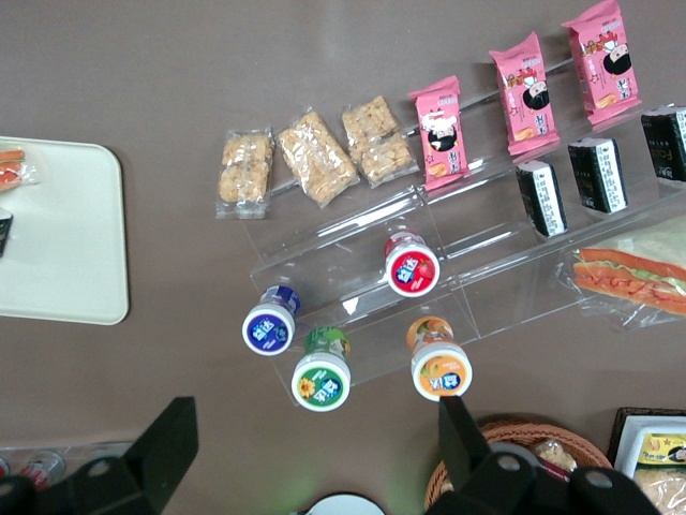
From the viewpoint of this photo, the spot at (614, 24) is 0.456 m away.
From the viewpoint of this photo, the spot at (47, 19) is 0.524 m away.
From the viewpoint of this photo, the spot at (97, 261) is 0.603 m away.
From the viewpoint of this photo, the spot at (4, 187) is 0.559 m away.
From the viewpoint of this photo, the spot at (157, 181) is 0.574 m away.
